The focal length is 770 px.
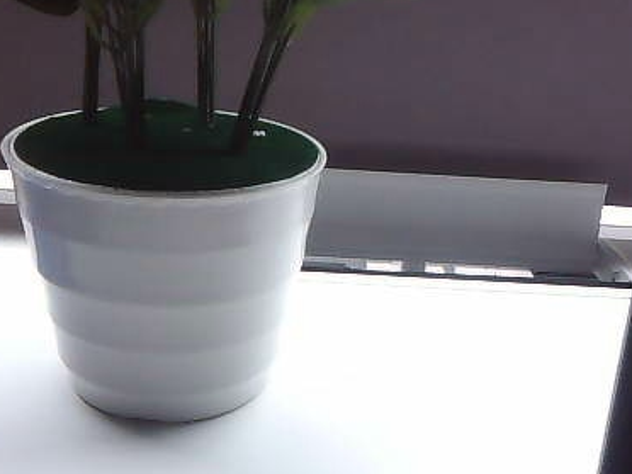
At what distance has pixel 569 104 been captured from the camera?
67.7cm

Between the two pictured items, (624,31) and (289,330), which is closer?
(289,330)

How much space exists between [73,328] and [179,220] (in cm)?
9.3

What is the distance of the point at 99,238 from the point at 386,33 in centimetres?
38.4

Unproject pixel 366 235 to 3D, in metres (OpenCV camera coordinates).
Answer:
(0.043, -0.001, 0.657)

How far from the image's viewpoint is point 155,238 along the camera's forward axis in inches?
13.38

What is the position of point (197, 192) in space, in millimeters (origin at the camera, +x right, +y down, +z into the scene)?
(-51, -19, 337)

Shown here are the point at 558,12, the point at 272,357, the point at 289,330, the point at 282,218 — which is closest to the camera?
the point at 282,218

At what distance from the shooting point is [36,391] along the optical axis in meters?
0.410

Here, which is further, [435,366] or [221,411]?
[435,366]

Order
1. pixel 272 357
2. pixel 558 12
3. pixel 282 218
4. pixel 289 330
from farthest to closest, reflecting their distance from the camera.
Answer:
pixel 558 12 > pixel 289 330 > pixel 272 357 > pixel 282 218

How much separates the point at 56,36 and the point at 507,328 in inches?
17.03

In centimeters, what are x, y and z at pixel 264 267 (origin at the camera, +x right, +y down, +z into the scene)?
(-2.5, 1.5, 36.9)

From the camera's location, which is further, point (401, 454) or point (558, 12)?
point (558, 12)

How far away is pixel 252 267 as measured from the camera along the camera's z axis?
1.192ft

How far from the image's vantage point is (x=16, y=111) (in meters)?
0.673

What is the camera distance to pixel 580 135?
2.252 feet

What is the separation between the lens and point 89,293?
36.2 centimetres

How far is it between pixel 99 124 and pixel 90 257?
0.097m

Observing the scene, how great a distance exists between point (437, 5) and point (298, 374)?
0.354 meters

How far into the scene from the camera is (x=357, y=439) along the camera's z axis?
39.0 centimetres

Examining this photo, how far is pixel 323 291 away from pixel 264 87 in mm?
216

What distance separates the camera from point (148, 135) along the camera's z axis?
41.5 cm
